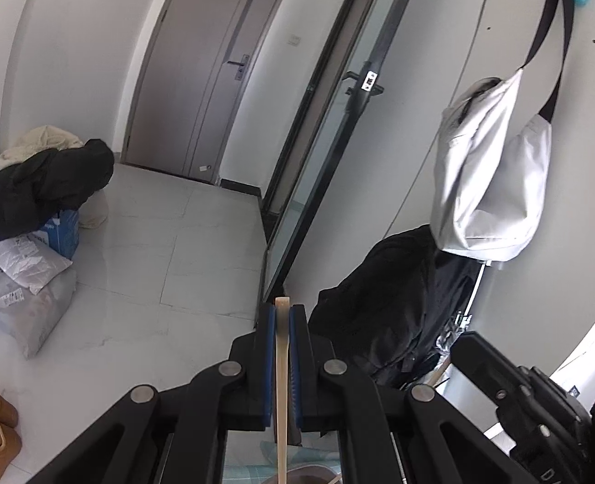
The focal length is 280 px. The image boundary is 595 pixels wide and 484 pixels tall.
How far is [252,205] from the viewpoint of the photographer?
2.208 metres

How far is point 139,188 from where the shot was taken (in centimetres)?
174.5

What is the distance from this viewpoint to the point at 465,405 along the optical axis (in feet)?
1.216

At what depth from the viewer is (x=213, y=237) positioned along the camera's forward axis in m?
1.600

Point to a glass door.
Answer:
(340,115)

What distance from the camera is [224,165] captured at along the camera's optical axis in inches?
88.02

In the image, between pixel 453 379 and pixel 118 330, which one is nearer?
pixel 453 379

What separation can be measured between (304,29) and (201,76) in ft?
2.885

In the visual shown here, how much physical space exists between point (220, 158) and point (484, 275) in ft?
7.064

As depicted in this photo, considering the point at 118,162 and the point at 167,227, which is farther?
the point at 118,162

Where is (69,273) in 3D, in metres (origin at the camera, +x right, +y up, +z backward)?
(-0.848, -0.118, -0.795)

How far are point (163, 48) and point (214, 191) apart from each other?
126.4cm

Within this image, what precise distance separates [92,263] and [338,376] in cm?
130.1

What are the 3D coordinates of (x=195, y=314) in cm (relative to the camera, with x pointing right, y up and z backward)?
(-40.6, -29.4, -105.4)

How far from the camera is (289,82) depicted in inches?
76.97

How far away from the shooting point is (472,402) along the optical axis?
360 millimetres

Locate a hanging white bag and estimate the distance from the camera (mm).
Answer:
[491,171], 321 mm

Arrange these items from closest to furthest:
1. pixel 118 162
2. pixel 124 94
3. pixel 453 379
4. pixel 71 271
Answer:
pixel 453 379
pixel 71 271
pixel 124 94
pixel 118 162

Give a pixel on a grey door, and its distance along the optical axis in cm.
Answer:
(207, 70), 178.2 cm

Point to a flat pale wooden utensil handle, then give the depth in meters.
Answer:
(281, 389), 0.117 meters

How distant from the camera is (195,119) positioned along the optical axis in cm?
196.9
